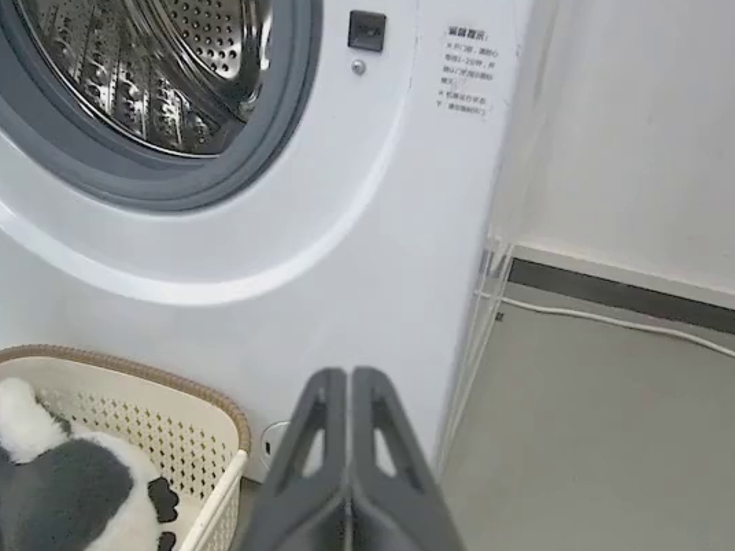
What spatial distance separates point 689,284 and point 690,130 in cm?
21.9

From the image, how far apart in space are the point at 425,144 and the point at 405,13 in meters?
0.076

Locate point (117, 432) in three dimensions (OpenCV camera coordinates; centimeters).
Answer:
(-25.9, 16.1, 66.7)

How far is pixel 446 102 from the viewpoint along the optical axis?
0.411 metres

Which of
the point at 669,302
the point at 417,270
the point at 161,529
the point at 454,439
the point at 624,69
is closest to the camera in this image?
the point at 417,270

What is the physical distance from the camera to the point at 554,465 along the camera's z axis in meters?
0.775

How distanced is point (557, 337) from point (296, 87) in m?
0.648

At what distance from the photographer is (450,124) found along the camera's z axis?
1.366 feet

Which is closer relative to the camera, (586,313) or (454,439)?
(454,439)

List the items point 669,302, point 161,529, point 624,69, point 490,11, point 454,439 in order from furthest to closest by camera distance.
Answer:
1. point 669,302
2. point 624,69
3. point 454,439
4. point 161,529
5. point 490,11

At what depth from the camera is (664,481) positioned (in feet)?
2.511

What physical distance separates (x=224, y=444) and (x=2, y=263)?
0.277 m

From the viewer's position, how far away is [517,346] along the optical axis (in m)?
0.958

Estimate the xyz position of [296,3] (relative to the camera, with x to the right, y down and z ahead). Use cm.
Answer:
(-4.5, -16.7, 43.2)

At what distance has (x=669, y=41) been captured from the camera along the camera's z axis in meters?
0.844

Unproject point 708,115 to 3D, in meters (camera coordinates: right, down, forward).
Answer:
(0.419, -0.196, 0.870)

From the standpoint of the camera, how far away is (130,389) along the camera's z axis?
0.638 metres

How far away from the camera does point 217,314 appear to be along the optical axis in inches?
22.26

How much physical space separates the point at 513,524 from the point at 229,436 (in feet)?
1.051

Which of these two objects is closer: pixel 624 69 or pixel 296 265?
pixel 296 265

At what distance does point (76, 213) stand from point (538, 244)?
26.46 inches

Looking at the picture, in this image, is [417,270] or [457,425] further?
[457,425]

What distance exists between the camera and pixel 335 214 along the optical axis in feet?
1.620
